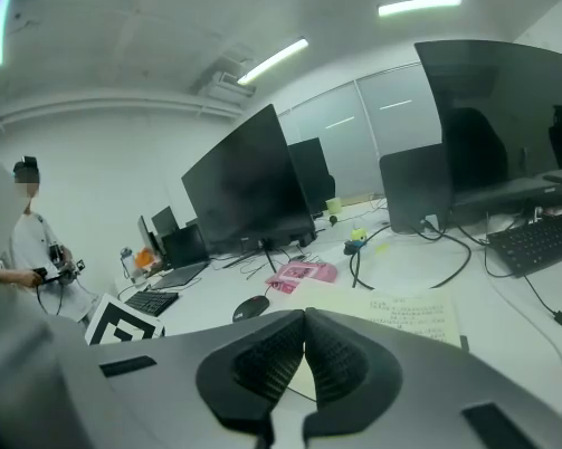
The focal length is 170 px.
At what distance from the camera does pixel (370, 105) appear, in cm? 222.5cm
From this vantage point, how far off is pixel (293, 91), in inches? 107.4in
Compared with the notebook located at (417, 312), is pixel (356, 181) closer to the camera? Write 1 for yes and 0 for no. 0
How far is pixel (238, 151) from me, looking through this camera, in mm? 522mm
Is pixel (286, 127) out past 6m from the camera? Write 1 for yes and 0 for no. 0
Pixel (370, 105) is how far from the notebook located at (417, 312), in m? 3.185m
